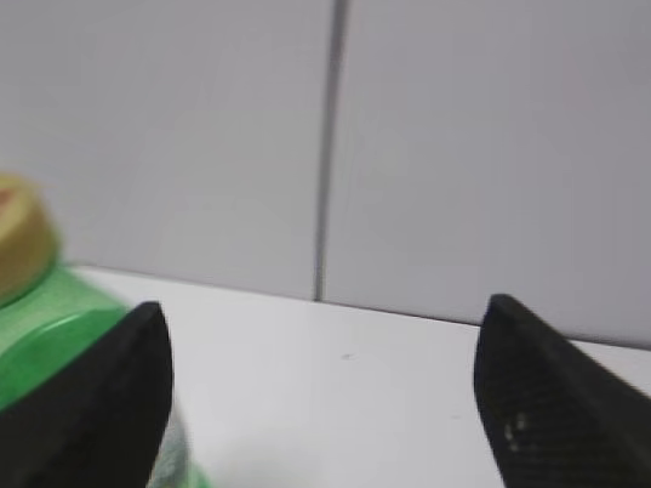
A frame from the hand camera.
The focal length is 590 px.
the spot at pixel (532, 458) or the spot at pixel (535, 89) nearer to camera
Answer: The spot at pixel (532, 458).
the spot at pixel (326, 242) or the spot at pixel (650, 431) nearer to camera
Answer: The spot at pixel (650, 431).
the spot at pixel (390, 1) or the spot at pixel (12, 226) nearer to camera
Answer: The spot at pixel (12, 226).
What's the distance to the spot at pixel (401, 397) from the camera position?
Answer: 35.9 cm.
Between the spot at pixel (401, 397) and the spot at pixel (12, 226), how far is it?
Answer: 26.7 cm.
